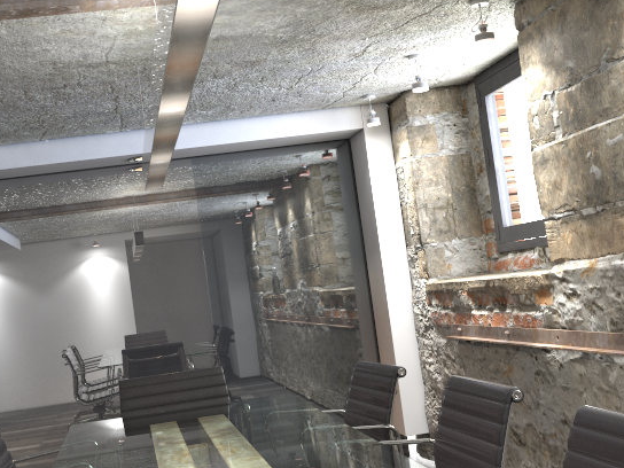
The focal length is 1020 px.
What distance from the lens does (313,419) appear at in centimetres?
335

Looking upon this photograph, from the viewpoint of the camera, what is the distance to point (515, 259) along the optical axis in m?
5.35

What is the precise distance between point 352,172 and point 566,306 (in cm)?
263

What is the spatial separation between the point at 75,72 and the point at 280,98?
1.48 metres

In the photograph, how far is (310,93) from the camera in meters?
5.42

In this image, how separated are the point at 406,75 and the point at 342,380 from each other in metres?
2.00

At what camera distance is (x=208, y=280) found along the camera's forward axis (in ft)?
20.2

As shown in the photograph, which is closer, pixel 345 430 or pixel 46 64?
pixel 345 430

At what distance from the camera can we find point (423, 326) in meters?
5.83

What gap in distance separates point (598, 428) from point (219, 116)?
4.02 metres

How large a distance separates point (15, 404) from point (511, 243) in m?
3.01

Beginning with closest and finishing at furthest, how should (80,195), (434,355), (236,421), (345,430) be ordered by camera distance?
(345,430), (236,421), (434,355), (80,195)

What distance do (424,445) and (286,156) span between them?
6.37 ft

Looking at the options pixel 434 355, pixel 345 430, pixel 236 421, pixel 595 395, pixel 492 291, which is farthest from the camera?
pixel 434 355

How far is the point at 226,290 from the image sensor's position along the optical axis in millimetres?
6191

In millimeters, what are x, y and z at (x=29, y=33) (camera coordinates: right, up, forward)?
(-990, 701, 3524)

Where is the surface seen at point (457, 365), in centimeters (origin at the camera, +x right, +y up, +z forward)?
(75, -68, 531)

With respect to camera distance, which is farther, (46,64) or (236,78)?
(236,78)

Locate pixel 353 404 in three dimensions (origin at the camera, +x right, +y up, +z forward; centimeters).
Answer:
(15, -64, 379)

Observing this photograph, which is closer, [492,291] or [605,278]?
[605,278]

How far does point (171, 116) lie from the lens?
2597 millimetres

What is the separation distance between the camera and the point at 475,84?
18.5 ft

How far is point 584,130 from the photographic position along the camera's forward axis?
3.65 meters
